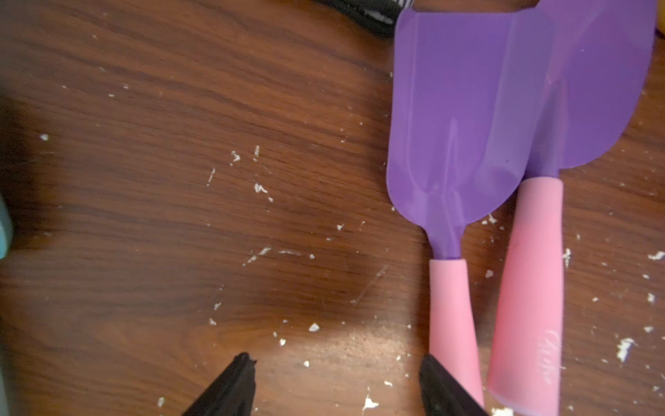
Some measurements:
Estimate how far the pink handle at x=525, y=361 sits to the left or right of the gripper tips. 8.3 centimetres to the right
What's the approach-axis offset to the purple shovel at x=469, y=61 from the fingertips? approx. 6.3 centimetres
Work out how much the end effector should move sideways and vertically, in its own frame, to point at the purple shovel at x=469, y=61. 6.2 centimetres to the right / 10.2 centimetres up
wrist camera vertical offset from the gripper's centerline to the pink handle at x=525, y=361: 0.6 centimetres down
